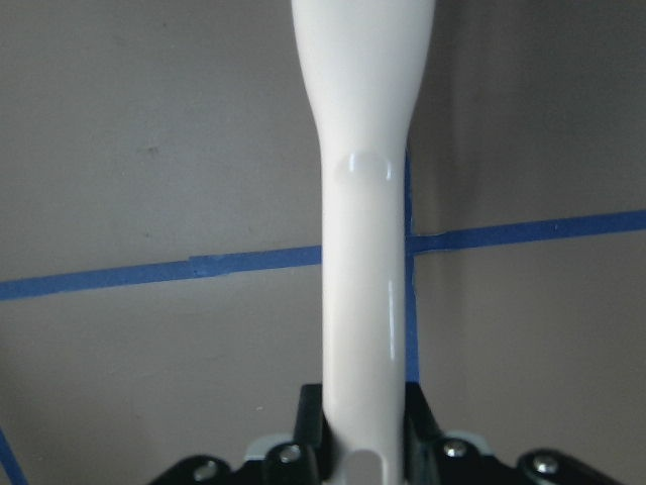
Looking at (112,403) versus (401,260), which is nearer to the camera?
(401,260)

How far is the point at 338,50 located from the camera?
128 millimetres

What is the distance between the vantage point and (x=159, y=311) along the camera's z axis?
0.771 ft

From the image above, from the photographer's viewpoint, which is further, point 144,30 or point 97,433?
point 97,433

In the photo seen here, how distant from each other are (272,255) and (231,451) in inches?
5.01

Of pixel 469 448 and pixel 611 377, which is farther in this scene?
pixel 611 377

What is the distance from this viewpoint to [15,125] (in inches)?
7.88

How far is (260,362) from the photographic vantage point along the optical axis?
246 mm

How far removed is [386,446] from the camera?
13.4cm

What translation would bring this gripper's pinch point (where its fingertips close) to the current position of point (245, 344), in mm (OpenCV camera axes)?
(-54, -6, 82)

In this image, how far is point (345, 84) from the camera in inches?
5.12

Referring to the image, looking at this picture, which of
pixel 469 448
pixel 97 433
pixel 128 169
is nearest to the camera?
pixel 469 448

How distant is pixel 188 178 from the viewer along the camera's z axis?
209 millimetres

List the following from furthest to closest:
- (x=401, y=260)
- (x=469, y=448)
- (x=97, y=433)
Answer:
(x=97, y=433) → (x=401, y=260) → (x=469, y=448)

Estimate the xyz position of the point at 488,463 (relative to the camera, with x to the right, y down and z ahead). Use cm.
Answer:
(3.7, 5.2, 10.9)

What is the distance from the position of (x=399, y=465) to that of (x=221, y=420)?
15.3 centimetres

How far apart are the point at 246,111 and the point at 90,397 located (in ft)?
0.593

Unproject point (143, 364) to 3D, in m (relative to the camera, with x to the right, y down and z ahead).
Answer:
(-0.098, 0.066, 0.247)

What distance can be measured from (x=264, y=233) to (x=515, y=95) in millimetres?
124

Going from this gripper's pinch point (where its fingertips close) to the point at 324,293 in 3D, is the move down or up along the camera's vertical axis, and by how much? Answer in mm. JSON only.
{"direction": "up", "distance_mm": 44}

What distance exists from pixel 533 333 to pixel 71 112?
24.1 cm

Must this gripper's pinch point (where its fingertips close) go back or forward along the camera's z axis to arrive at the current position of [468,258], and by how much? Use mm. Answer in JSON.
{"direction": "forward", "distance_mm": 63}

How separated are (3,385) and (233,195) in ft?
0.573

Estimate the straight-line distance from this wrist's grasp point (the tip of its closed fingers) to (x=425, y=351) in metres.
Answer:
0.092

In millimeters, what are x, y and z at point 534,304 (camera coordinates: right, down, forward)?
(102, 33, 232)

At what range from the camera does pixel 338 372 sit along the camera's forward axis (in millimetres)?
135

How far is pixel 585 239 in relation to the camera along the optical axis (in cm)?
21.9
